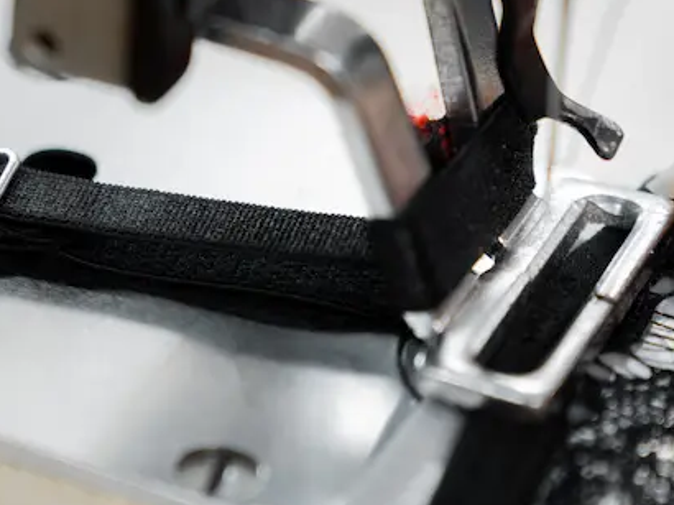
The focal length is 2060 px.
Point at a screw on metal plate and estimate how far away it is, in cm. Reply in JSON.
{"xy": [221, 474], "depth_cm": 16.2}
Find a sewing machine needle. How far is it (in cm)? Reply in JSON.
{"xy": [563, 50], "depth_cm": 16.9}
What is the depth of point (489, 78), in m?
0.17
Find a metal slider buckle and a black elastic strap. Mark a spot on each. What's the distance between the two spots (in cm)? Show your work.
Metal slider buckle: pixel (518, 280), depth ≈ 17.2 cm
Black elastic strap: pixel (198, 224), depth ≈ 17.9 cm
Gap in the image plane ≈ 2.8 cm
Depth gap = 17.9 - 17.2 = 0.7 cm
Distance = √(gap in the image plane² + depth gap²) = √(2.8² + 0.7²) = 2.9 cm
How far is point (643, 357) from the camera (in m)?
0.17
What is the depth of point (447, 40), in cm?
17.0
